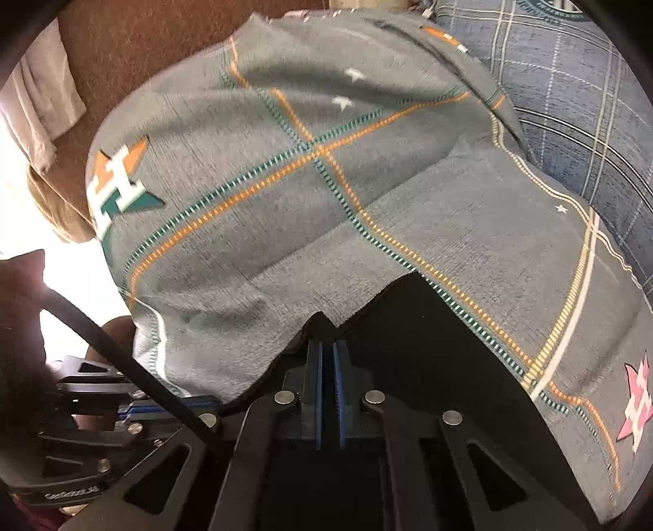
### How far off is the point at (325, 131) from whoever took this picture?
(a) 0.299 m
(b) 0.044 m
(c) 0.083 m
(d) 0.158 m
d

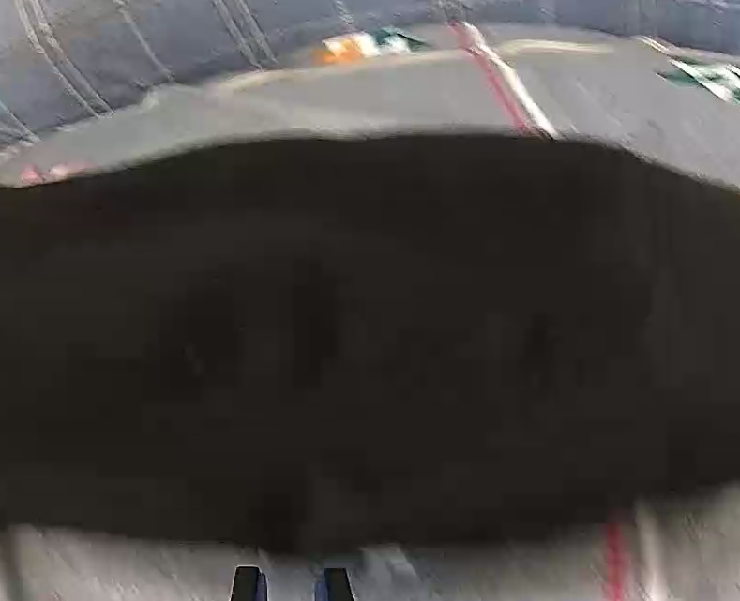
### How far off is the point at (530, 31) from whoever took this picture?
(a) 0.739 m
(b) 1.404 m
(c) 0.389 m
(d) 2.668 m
c

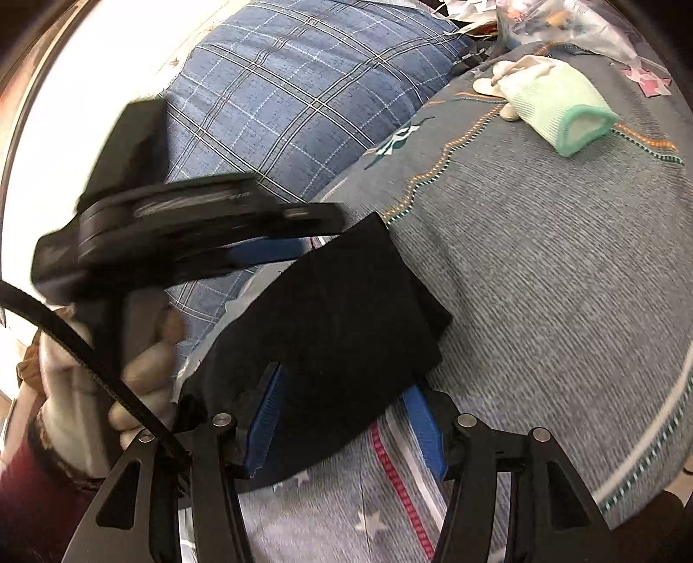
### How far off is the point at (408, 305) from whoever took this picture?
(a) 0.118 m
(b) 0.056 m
a

